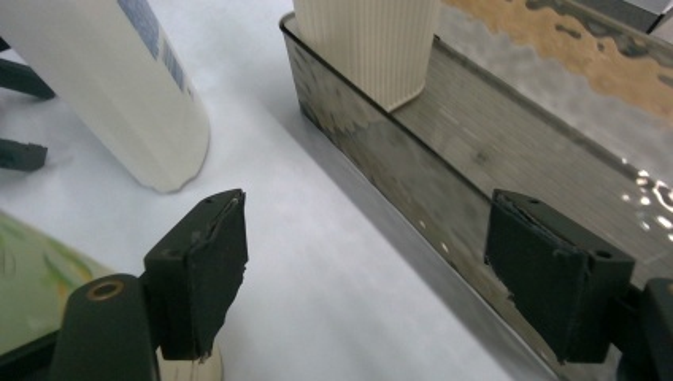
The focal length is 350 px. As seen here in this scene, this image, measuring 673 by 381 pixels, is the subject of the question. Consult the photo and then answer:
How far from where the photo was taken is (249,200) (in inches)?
9.44

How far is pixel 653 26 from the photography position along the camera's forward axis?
4.075ft

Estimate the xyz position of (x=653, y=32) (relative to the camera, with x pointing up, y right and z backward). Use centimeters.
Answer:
(58.2, 116.6, -125.9)

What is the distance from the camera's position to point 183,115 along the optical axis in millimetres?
228

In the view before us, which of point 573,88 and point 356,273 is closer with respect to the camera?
point 356,273

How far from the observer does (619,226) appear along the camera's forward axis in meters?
0.21

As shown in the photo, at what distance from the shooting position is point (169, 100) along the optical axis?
0.694ft

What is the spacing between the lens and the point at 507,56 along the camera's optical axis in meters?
0.27

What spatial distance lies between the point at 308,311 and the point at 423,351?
66 mm

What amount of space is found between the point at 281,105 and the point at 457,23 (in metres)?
0.17

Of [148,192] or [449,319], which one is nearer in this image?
[449,319]

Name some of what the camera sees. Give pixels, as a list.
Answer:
- green bottle (32,278)

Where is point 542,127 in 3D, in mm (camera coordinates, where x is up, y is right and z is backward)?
(47, 155, -256)

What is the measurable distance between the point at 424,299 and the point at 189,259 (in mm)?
161

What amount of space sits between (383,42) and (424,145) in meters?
0.09

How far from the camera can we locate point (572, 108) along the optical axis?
9.76 inches

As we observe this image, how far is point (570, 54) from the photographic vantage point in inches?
8.98

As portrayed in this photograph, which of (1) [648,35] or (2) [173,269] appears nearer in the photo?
(2) [173,269]
